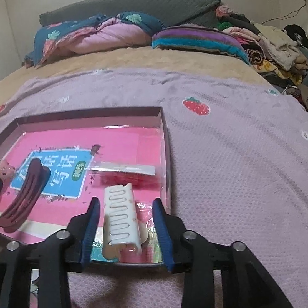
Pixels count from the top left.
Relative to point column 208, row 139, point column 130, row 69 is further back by 27 centimeters.
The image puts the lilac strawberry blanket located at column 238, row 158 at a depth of 22 centimeters.
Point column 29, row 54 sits 102 centimeters from the camera.
